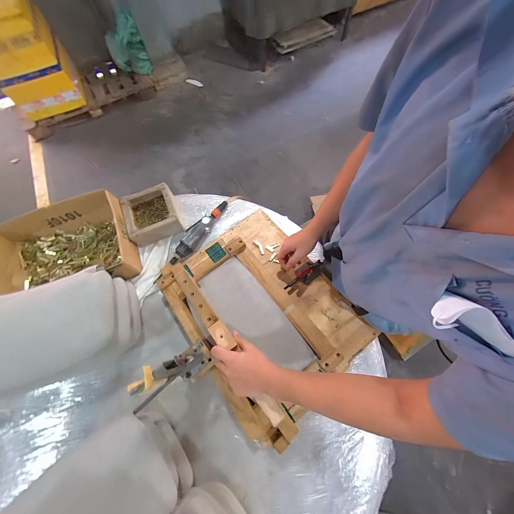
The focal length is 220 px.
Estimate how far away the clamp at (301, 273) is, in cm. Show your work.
Opposite edges: (286, 289), (322, 261)
True size ~ 13.4 cm
Apparent size = sqrt((322 - 286)**2 + (289 - 261)**2) = 46 px
Distance from the camera = focal length * true size / apparent size = 220 * 13.4 / 46 = 64.1 cm
